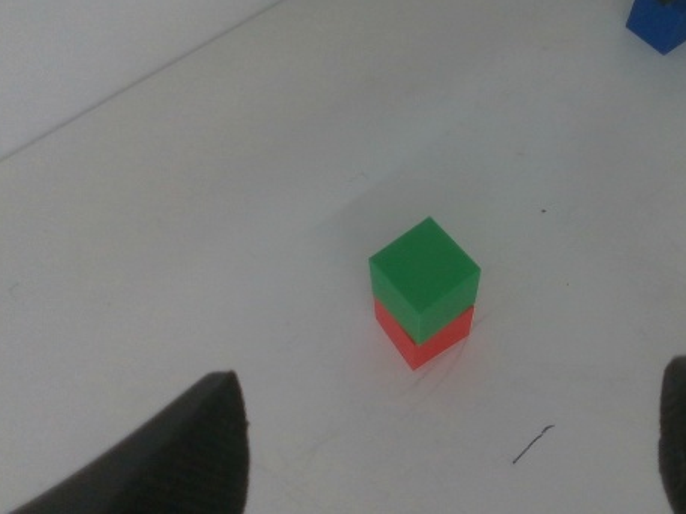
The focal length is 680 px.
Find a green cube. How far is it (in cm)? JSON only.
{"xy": [424, 274], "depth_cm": 41.4}
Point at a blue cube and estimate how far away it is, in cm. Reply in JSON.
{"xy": [665, 24], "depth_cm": 63.6}
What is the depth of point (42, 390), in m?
0.490
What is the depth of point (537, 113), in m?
0.636
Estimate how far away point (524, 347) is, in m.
0.507
